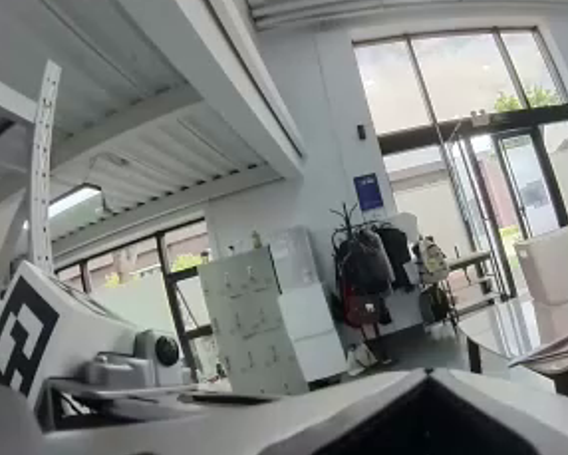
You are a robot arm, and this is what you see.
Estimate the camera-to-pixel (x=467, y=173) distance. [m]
3.14 m.
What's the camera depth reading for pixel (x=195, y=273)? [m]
4.53 m.
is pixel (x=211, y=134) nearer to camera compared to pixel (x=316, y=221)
Yes.
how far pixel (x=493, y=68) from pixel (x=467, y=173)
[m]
2.26 m.
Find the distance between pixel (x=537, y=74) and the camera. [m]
3.39 m.
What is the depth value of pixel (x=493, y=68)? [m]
3.63 m.
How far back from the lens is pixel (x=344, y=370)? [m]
3.01 m.
